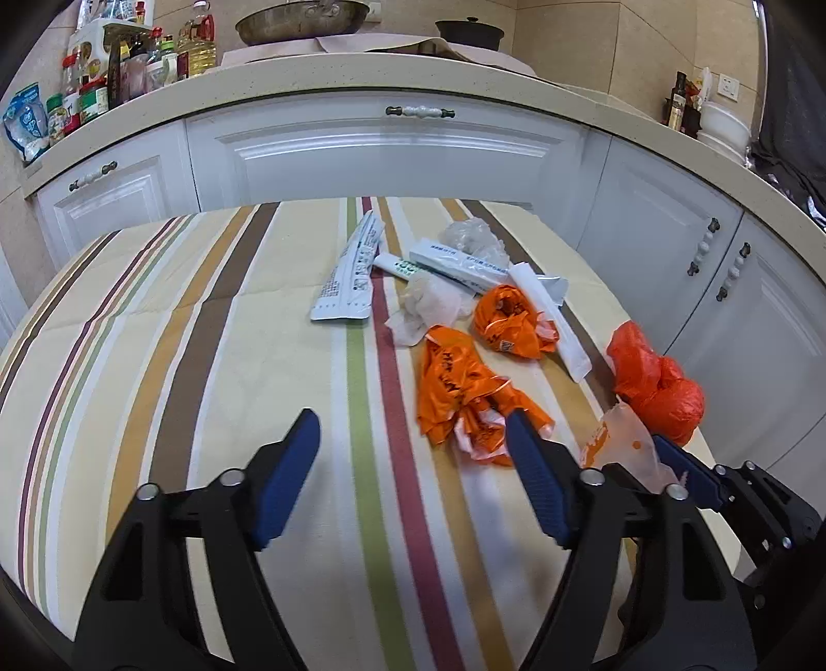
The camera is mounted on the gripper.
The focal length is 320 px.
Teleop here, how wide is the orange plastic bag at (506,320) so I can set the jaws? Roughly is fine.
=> Approx. 0.05 metres.
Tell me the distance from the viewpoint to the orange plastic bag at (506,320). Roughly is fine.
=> Approx. 0.20 metres.
